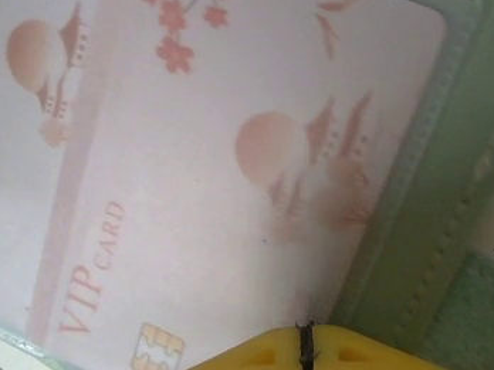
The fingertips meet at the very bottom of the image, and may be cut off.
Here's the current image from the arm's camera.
How far from the tips of my gripper is the pale pink credit card?
0.05 m
